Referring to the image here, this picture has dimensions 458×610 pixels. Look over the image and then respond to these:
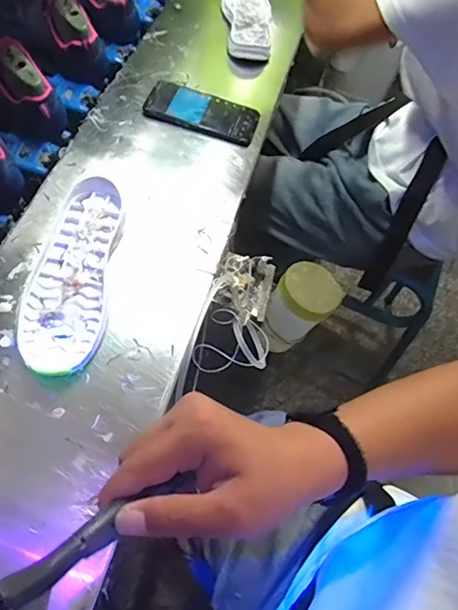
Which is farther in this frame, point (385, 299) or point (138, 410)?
point (385, 299)

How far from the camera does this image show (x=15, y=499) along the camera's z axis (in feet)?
1.31

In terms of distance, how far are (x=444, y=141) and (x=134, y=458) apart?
2.065 feet

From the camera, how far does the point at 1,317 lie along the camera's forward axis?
1.589 ft

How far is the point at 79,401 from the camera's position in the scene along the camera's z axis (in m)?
0.45

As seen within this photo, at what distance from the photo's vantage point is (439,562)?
35.0cm

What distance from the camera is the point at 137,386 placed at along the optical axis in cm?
47.0

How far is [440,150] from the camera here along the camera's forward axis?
0.70 meters

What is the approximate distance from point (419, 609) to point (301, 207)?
2.017 feet

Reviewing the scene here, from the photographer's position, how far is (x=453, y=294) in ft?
4.86

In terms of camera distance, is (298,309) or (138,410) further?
(298,309)

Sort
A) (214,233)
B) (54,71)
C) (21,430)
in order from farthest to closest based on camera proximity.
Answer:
(54,71)
(214,233)
(21,430)

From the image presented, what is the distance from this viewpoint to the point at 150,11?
85.8cm

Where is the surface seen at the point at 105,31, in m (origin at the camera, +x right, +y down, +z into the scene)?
(-0.208, -0.457, 0.779)

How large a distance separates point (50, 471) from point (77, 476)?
0.03m

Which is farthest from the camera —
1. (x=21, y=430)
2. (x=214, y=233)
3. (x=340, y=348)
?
(x=340, y=348)

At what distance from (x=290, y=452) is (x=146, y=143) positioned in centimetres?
48.0

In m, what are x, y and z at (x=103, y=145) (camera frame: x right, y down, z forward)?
(-0.171, -0.216, 0.631)

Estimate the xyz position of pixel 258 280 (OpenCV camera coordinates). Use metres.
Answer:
(0.036, -0.032, 0.624)

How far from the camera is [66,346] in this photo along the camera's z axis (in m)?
0.47

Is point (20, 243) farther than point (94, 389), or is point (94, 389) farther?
point (20, 243)

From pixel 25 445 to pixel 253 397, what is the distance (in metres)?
0.86

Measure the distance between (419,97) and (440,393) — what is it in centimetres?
47.6
